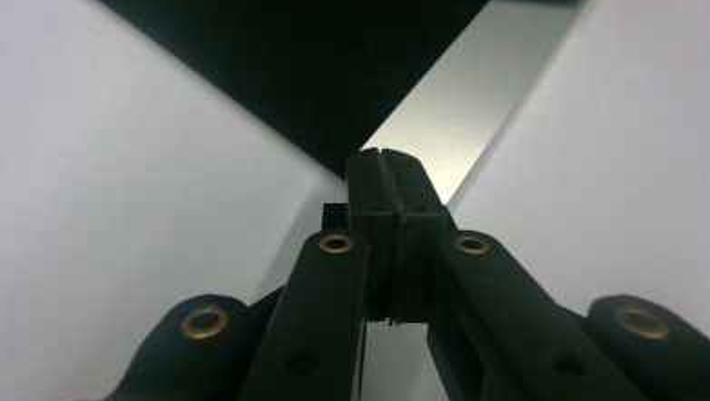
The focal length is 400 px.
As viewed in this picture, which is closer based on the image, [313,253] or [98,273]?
[313,253]

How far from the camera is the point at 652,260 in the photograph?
120 millimetres

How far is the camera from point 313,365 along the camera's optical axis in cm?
5.2

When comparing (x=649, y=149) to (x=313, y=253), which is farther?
(x=649, y=149)

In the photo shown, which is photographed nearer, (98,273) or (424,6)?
(98,273)

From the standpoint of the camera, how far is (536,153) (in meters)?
0.128

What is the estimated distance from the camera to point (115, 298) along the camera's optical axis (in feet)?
0.308

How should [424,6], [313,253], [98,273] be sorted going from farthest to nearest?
1. [424,6]
2. [98,273]
3. [313,253]

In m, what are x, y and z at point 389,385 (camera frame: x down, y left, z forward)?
(0.045, -0.008, 0.096)

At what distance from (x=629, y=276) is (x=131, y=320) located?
137 millimetres

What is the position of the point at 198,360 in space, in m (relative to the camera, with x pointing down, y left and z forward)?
(0.022, 0.021, 0.053)

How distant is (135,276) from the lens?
0.316ft

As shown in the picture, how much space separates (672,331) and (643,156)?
0.329 ft

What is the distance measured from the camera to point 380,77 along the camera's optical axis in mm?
130

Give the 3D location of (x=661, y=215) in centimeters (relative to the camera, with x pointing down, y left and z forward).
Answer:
(0.5, -10.0, 12.7)

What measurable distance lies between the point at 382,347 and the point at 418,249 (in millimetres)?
33

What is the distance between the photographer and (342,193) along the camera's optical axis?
0.109 metres

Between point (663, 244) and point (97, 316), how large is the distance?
0.161m

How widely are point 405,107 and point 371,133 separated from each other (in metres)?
0.016

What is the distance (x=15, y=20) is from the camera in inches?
4.64

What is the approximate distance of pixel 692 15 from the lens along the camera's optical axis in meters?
0.167

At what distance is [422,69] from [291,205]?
6.6cm

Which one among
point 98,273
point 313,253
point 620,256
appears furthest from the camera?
point 620,256
